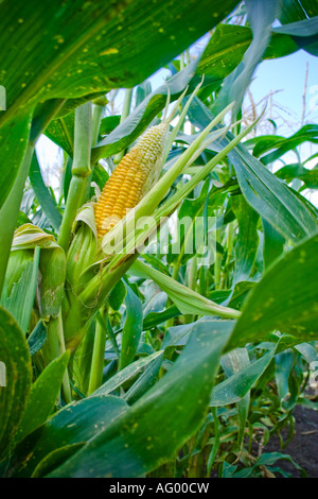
width across the vertical stem seen at (77, 171): 19 mm
estimated width of the corn cob seen at (130, 178): 44 mm
